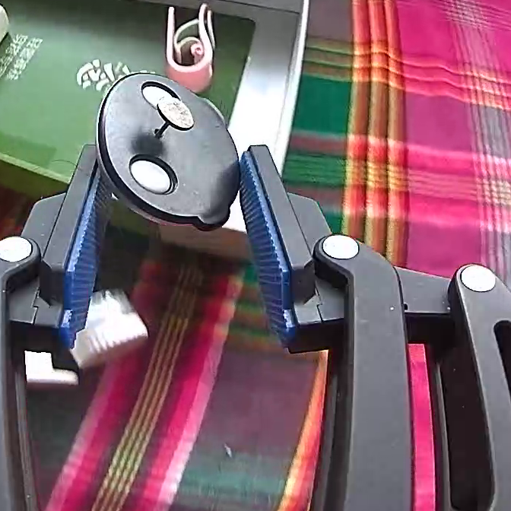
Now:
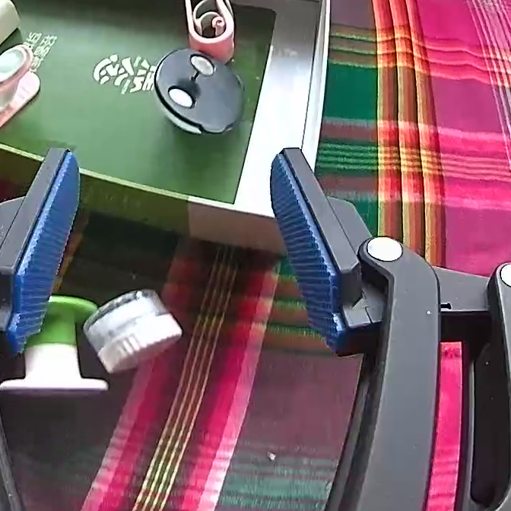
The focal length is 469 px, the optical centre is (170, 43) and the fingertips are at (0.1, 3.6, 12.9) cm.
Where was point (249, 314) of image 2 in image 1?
[213, 316]
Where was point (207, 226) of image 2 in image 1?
[179, 231]
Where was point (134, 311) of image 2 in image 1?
[103, 310]
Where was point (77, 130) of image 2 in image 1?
[59, 133]
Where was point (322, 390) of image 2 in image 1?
[282, 390]
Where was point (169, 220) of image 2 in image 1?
[143, 224]
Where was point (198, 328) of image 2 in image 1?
[165, 328]
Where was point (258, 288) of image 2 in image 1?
[222, 291]
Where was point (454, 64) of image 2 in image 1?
[429, 80]
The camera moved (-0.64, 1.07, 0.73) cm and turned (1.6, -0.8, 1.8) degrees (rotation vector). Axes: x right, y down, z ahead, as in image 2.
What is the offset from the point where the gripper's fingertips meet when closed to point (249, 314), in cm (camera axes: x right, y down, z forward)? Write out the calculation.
Same point in image 1: (213, 316)
Lens distortion: too large to triangulate
Depth by eye ≈ 14.4 cm
Right of the camera ≈ 2.8 cm
Down from the camera ≈ 9.6 cm
Offset = (right, down, depth) - fingertips = (2.8, 9.6, 14.4) - (0.1, 3.6, 12.9) = (2.7, 6.0, 1.5) cm
Is that point where the fingertips would close? no
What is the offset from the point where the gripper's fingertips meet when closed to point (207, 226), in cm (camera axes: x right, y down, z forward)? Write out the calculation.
Same point in image 1: (179, 231)
Lens distortion: too large to triangulate
Depth by eye ≈ 15.5 cm
Right of the camera ≈ 1.3 cm
Down from the camera ≈ 6.4 cm
Offset = (right, down, depth) - fingertips = (1.3, 6.4, 15.5) - (0.1, 3.6, 12.9) = (1.2, 2.8, 2.6) cm
Is that point where the fingertips would close? no
